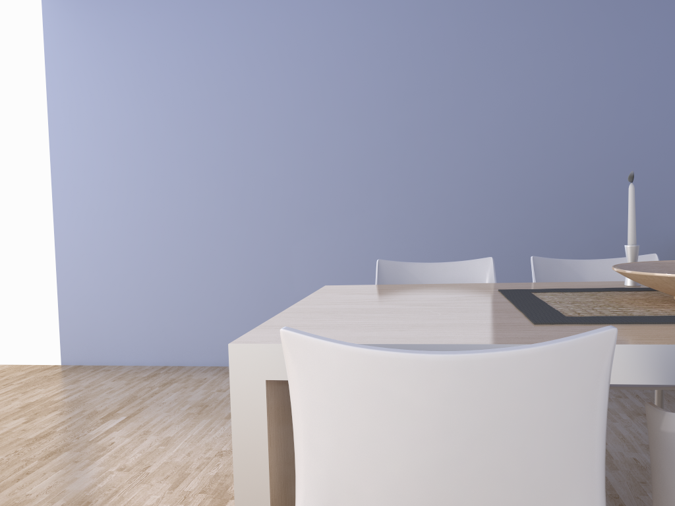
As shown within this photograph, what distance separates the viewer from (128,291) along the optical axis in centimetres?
402

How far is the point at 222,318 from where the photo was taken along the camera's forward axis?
393 cm

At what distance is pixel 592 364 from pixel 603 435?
115 millimetres

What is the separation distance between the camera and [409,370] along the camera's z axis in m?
0.72

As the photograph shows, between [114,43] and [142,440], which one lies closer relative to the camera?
[142,440]

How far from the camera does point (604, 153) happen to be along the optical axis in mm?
3495

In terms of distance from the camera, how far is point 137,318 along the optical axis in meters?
4.02

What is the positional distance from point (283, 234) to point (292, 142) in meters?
0.60

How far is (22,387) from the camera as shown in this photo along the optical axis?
3558 millimetres

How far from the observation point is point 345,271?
378cm

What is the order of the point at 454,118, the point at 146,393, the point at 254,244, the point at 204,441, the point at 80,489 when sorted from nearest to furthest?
1. the point at 80,489
2. the point at 204,441
3. the point at 146,393
4. the point at 454,118
5. the point at 254,244

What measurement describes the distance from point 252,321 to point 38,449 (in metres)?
1.60

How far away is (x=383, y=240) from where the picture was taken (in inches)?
147

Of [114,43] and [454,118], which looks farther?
[114,43]

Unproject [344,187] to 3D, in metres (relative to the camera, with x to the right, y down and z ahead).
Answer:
(0.04, -0.42, 3.75)

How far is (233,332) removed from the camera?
12.9ft

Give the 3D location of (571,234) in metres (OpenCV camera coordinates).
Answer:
(1.42, -0.11, 3.55)

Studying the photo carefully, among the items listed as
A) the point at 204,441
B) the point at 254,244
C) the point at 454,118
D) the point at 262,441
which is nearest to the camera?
the point at 262,441

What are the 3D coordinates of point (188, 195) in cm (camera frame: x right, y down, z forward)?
(-100, -39, 392)

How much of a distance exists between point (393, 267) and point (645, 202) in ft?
6.68

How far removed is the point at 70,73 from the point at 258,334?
11.8ft

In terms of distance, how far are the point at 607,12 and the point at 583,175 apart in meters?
0.96
